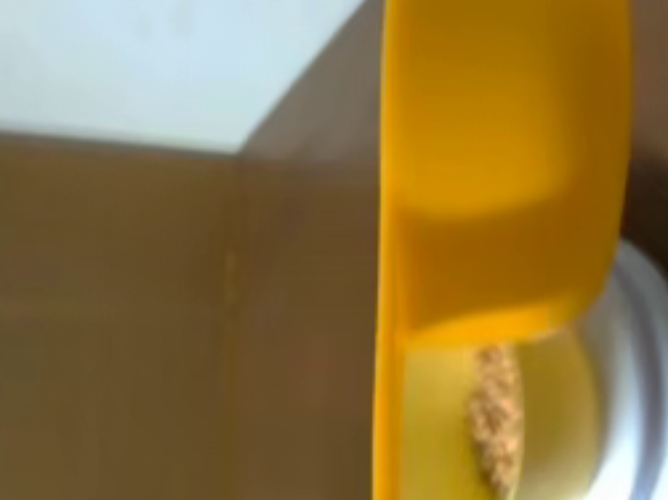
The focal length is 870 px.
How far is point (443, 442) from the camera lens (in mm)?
408

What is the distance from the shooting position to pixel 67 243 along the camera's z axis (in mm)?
1099

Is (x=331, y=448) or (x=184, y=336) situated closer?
(x=331, y=448)

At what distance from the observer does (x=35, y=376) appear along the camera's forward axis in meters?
1.062

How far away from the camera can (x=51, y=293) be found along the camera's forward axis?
108.2 cm

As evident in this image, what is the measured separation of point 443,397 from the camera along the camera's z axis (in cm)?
41.5

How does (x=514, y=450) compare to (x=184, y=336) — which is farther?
(x=184, y=336)

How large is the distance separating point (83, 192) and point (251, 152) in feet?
0.726

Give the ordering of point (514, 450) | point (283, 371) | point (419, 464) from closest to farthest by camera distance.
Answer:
point (514, 450) → point (419, 464) → point (283, 371)

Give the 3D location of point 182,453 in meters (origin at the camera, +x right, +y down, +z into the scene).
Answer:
(-0.192, 0.261, 1.100)

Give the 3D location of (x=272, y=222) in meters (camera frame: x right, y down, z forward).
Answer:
(-0.067, -0.030, 0.972)

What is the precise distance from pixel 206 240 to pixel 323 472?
46.5cm

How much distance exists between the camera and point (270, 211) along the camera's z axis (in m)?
0.986

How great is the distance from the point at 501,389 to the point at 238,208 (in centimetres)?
78.3

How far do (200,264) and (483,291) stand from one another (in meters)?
1.054

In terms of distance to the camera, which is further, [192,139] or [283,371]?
[192,139]

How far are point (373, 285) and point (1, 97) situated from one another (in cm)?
54.7

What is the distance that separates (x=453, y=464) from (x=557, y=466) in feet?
0.304

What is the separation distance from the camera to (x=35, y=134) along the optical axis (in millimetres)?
1105

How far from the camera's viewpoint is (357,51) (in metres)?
0.737

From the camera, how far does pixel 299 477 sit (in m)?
0.824

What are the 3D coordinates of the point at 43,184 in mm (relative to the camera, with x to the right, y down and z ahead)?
(-362, -80, 1100)

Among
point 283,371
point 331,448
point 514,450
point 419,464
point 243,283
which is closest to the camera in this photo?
point 514,450
